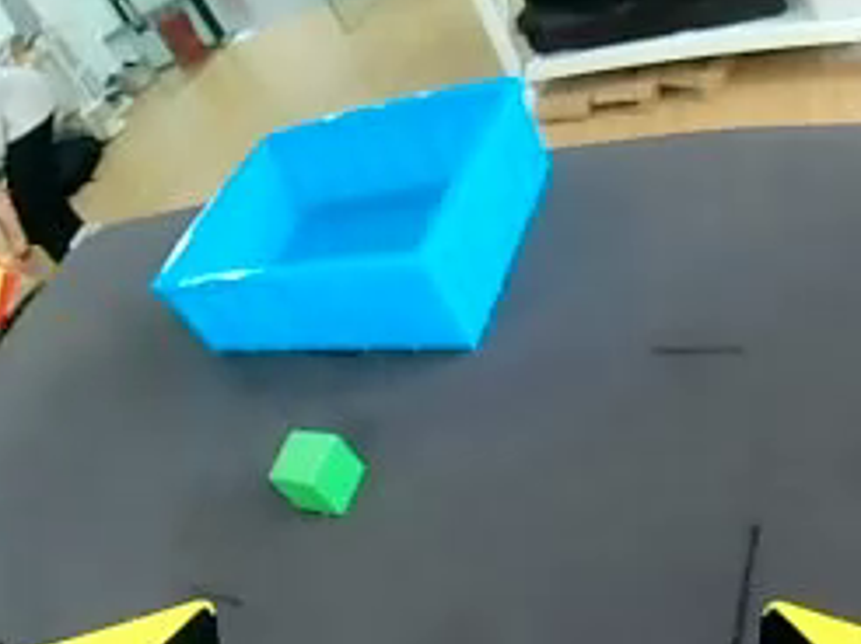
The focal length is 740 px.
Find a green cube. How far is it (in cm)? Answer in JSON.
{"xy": [316, 463], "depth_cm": 35.1}
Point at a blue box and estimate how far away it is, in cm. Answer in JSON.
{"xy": [337, 295], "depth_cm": 39.4}
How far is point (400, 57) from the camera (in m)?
2.619
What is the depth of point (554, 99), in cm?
194.6
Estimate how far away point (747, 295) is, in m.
0.355
